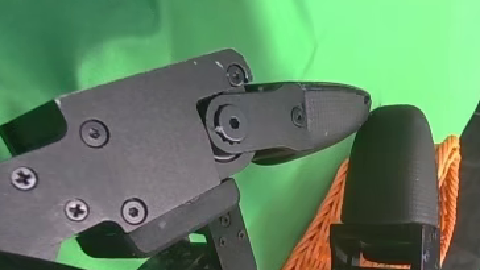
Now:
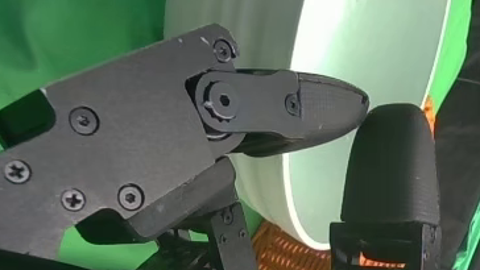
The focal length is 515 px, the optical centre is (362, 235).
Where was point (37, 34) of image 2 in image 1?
[85, 83]
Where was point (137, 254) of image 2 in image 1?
out of view
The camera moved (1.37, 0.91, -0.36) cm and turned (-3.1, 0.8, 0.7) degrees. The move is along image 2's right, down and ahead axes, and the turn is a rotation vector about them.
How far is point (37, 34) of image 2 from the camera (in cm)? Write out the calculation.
Match in image 1: (85, 83)
Lens distortion: too large to triangulate
Estimated depth ≈ 18.3 cm
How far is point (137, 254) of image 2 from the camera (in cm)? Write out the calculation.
Match in image 1: out of view, so can't triangulate
Estimated depth ≈ 26.6 cm
